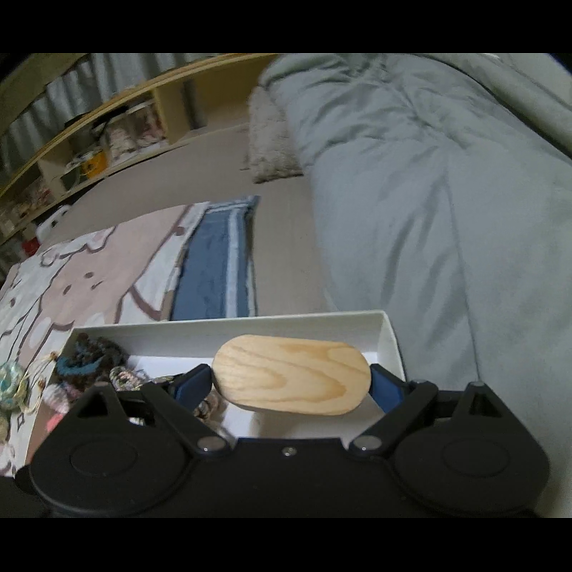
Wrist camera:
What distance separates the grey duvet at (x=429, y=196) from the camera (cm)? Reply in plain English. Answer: It's 18.8 centimeters away.
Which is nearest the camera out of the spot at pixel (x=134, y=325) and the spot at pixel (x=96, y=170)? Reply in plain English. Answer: That's the spot at pixel (x=134, y=325).
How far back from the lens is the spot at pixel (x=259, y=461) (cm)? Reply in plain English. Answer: Roughly 5.0 centimeters from the viewpoint.
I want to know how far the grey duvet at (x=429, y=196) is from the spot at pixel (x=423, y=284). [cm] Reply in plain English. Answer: I get 8.4 centimeters.
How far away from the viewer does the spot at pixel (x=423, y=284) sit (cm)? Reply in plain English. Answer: It's 16.3 centimeters away.
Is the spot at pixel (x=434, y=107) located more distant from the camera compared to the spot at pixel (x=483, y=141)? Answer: yep
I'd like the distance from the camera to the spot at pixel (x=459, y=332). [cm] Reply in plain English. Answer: 13.4 centimeters.
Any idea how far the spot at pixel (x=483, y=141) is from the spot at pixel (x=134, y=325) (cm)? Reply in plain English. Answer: About 37.5 centimeters.
